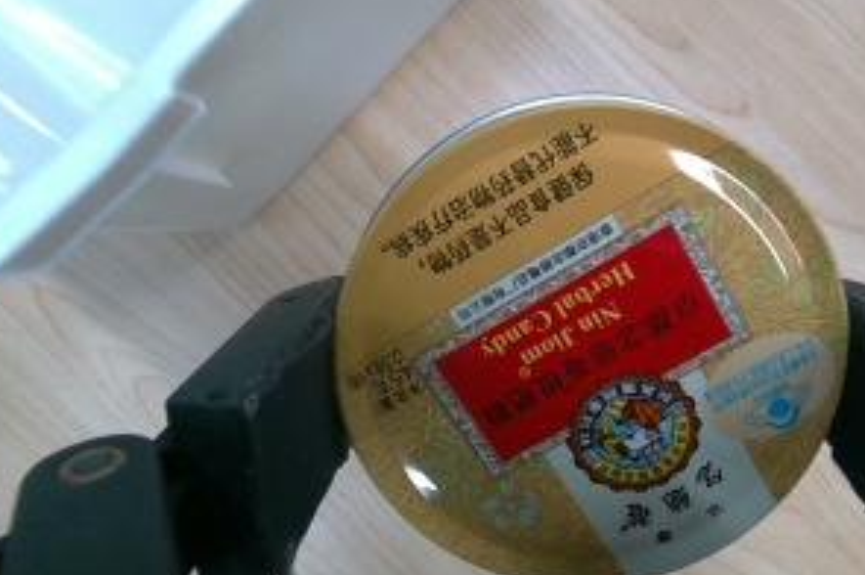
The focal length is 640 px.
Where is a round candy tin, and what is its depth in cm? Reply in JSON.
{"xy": [593, 309], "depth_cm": 7.4}
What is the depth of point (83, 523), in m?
0.05
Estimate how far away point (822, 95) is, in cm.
23.9
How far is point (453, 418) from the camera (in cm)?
7.7
